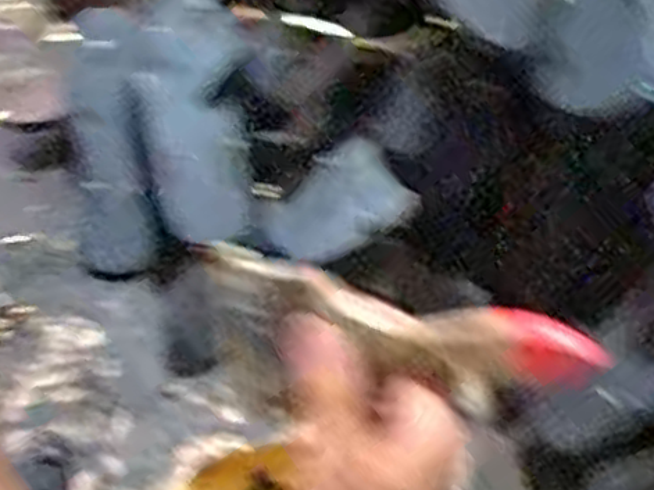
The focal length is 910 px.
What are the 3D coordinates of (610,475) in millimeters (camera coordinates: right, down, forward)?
(211, 172, 694)

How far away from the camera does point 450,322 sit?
381mm

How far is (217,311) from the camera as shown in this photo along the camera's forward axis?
2.674ft

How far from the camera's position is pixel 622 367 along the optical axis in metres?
0.665

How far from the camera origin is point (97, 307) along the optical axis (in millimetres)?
825

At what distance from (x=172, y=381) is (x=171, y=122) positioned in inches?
9.36

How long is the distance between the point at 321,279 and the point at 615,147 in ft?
1.063

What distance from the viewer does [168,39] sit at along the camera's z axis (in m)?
0.835

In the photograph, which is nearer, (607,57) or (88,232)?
(607,57)

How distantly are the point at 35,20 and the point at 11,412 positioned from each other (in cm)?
49.7

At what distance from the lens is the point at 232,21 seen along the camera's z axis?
0.810 metres

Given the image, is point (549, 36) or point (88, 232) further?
point (88, 232)

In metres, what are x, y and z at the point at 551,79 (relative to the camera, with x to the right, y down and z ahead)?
(0.157, -0.116, 0.647)

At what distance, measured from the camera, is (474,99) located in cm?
68.4

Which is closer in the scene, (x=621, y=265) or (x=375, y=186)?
(x=621, y=265)

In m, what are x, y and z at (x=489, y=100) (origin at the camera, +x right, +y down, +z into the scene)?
(0.119, -0.106, 0.679)

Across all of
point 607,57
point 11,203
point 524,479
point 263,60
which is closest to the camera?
point 607,57

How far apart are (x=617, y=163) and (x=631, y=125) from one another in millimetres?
28

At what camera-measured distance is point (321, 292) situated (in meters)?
0.405

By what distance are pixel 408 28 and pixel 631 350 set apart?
0.937 ft

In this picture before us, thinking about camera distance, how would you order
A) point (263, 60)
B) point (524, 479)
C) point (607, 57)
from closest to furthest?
point (607, 57) < point (524, 479) < point (263, 60)

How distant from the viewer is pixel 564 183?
66.8cm

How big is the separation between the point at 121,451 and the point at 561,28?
1.531 feet
